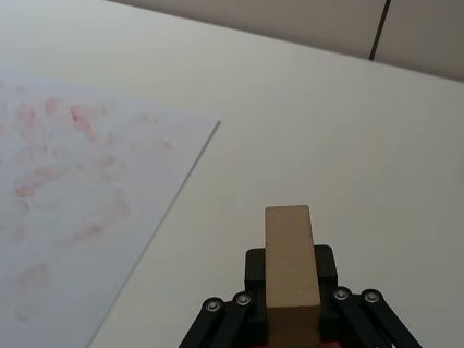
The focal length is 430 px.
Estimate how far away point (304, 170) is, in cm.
28.3
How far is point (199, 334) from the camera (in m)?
0.129
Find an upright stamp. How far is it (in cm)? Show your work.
Position in the image: (289, 264)
Edge pixels: (265, 278), (317, 275)
Span in pixels = √((317 - 265)² + (278 - 275)²) = 52 px
Actual span ≈ 1.8 cm
Distance from the camera = focal length × actual span / span in pixels = 430 × 1.8 / 52 = 14.9 cm
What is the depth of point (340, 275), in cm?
22.3
